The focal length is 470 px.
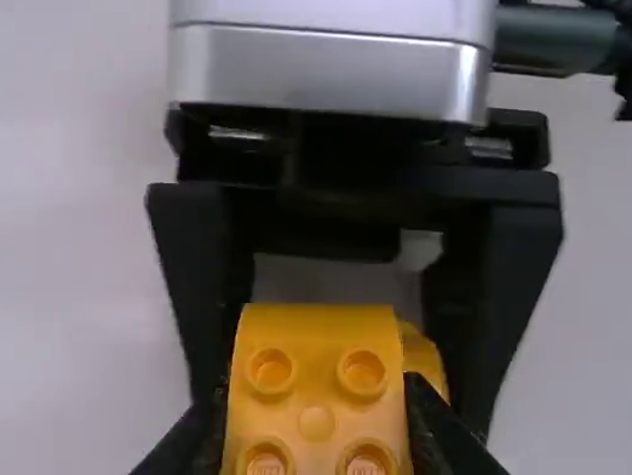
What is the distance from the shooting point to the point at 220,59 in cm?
7.0

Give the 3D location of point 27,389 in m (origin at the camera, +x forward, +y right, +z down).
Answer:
(0.155, -0.095, 0.050)

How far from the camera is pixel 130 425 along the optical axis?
14.8 cm

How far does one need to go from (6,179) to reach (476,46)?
0.217 meters

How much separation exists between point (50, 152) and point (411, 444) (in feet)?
0.703

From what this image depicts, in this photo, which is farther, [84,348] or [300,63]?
[84,348]

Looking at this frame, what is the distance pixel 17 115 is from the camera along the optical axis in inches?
9.36

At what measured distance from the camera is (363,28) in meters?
0.066

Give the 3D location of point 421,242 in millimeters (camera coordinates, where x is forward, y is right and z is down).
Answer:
(191, 43, 2)

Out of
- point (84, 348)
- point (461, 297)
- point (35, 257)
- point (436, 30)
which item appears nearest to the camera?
point (436, 30)

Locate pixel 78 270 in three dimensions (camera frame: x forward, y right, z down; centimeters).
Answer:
(18.2, -9.2, 1.3)

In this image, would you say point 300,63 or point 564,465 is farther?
point 564,465

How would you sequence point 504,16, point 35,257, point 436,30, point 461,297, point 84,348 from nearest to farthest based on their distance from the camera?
point 436,30 → point 504,16 → point 461,297 → point 84,348 → point 35,257

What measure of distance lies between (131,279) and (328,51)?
0.140 metres

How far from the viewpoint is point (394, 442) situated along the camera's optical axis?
3.19 inches

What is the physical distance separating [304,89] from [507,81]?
0.722 ft

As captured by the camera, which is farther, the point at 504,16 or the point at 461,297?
the point at 461,297

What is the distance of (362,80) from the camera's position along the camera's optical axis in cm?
6.9

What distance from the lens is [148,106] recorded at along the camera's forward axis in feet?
0.793

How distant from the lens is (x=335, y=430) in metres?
0.081

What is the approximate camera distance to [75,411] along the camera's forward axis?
151 millimetres

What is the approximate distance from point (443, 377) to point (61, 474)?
0.115 metres

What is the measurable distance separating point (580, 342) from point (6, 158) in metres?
0.255
